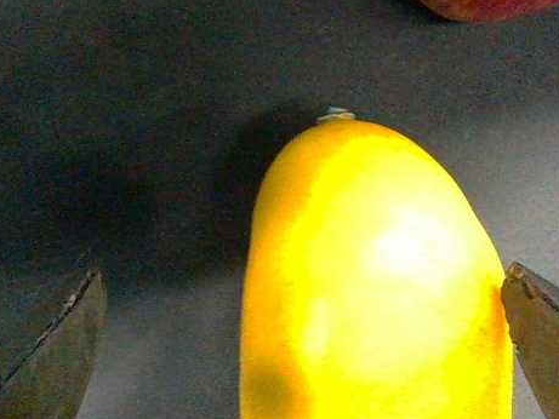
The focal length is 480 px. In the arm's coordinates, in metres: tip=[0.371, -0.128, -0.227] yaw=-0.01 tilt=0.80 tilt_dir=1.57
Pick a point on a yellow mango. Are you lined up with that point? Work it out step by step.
Yellow mango: at (375, 296)
Going straight down, the gripper lands at: (291, 276)
Gap right in the picture ≈ 0.014 m
Gap up in the picture ≈ -0.004 m
Picture right, in the arm's axes = (cos(yaw), sin(yaw)) = (cos(-0.01), sin(-0.01)) = (1.000, -0.010)
Picture up, in the arm's axes = (-sin(yaw), cos(yaw)) = (0.010, 1.000)
Move = gap right × picture right + gap up × picture up = 0.014 × (1.000, -0.010) + (-0.004) × (0.010, 1.000) = (0.014, -0.004) m
Goal = tip + move = (0.371, -0.128) + (0.014, -0.004) = (0.385, -0.132) m
Length of the move = √(0.014² + (-0.004)²) = 0.015 m
Lined up (within 0.02 m)? 0.015 < 0.02, so yes
